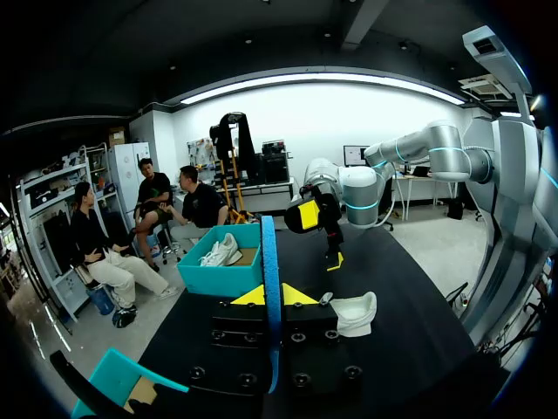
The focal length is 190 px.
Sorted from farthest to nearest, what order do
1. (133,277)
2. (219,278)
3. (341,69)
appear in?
(341,69) → (133,277) → (219,278)

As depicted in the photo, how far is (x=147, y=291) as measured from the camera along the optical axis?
1658mm

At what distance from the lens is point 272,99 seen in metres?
2.807

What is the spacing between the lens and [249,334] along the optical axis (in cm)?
7.0

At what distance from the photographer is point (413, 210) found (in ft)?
9.582

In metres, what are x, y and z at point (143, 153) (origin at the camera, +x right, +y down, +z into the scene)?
(-2.360, -1.069, 2.483)

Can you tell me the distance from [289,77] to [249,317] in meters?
3.125

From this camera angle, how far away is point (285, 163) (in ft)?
9.150

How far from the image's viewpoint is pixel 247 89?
109.85 inches

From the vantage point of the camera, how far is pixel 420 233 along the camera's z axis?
83.54 inches

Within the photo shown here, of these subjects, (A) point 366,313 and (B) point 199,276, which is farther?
(B) point 199,276

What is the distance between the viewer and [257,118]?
9.641ft

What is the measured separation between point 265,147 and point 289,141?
48.5 cm

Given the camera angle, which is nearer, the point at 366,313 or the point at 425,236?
the point at 366,313

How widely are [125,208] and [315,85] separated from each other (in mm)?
3735

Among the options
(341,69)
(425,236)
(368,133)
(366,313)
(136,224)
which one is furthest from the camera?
(368,133)

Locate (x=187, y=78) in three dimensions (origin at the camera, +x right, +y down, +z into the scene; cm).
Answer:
(-165.5, -248.3, 238.2)

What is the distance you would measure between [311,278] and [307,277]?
0.019m

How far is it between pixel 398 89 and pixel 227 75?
3.168 meters

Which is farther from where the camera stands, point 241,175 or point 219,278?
point 241,175

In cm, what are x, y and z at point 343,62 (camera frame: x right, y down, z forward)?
(109.5, -249.7, 211.9)

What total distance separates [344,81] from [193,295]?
364.1 centimetres

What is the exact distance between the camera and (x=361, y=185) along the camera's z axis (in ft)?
1.455
